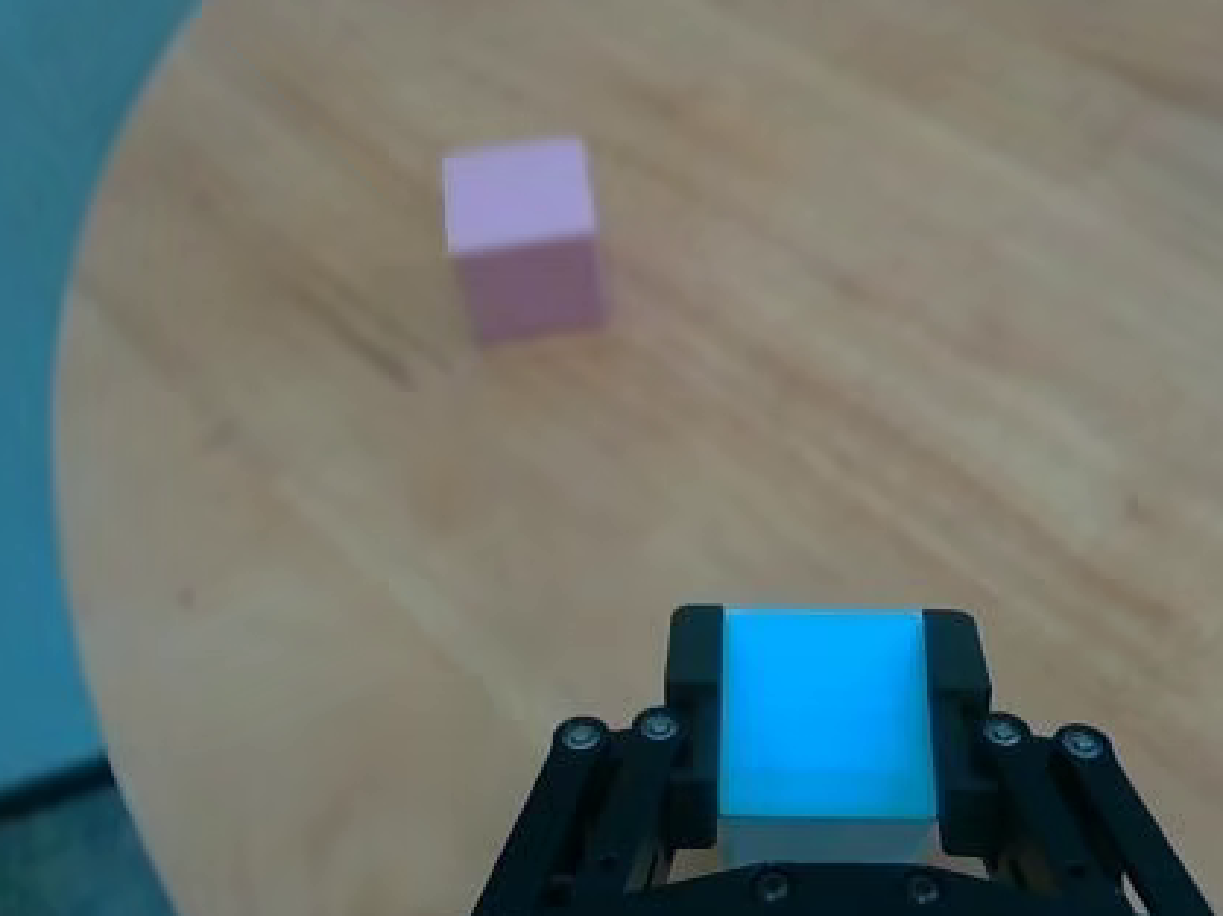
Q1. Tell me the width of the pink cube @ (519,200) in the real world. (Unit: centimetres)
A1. 3.0 centimeters.

